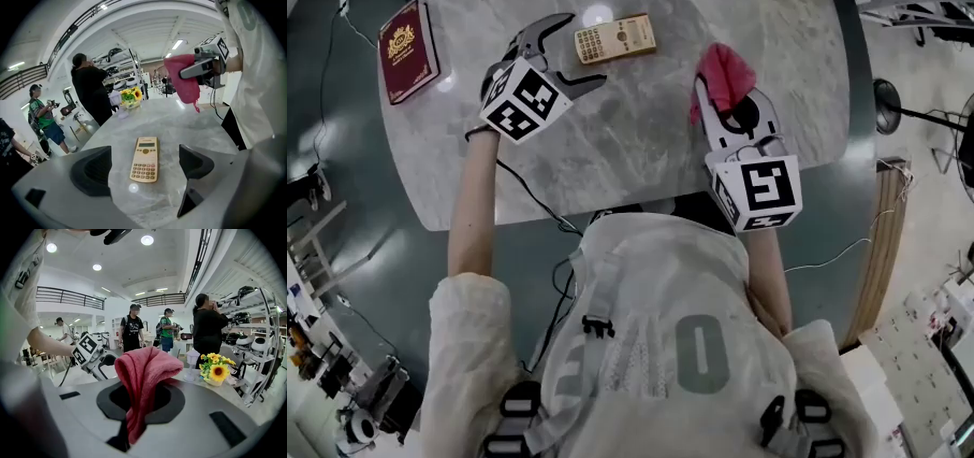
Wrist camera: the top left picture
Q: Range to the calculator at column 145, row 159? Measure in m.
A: Somewhere near 0.178 m.
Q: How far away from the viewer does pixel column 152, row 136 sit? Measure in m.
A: I'd say 0.270 m.
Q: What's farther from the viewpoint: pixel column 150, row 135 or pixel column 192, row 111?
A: Pixel column 192, row 111 is deeper.
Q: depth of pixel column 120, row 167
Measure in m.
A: That's 0.178 m.
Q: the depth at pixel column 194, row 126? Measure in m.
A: It's about 0.259 m away.
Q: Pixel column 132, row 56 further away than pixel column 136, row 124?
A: yes
